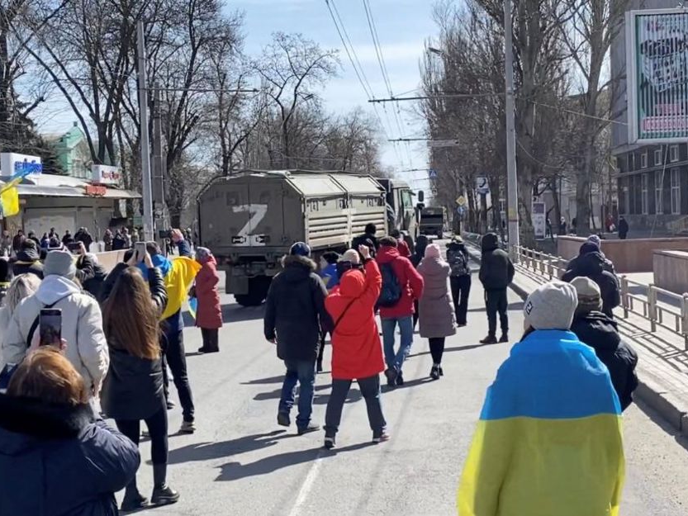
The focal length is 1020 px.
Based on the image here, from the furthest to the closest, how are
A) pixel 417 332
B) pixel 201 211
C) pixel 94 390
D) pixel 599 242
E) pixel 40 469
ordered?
1. pixel 201 211
2. pixel 417 332
3. pixel 599 242
4. pixel 94 390
5. pixel 40 469

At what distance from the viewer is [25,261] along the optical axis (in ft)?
27.9

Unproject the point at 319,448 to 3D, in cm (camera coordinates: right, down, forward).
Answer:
(-22, 168, 904)

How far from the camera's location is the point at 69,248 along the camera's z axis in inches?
656

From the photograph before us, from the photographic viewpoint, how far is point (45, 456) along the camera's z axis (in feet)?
11.2

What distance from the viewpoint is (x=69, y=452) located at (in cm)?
345

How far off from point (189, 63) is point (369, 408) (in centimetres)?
3902

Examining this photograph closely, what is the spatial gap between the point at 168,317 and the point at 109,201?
42.0 m

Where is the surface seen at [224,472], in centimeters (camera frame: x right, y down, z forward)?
(-97, 174, 826)

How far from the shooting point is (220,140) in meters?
56.2

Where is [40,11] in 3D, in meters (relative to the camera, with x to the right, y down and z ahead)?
(-11.13, -9.05, 37.18)

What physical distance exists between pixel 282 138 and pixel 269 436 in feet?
174

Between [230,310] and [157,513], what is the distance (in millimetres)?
16433

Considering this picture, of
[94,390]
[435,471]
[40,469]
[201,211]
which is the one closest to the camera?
[40,469]

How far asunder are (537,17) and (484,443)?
40.5 m

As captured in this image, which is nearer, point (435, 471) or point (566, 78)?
point (435, 471)

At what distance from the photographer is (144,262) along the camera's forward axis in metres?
9.56

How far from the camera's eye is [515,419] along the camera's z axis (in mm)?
3889

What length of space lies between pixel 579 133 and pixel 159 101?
21.0 m

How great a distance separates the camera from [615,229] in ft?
232

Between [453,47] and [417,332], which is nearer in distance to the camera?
[417,332]

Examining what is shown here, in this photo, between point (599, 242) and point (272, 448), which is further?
point (599, 242)

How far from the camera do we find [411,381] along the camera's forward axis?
12495 mm
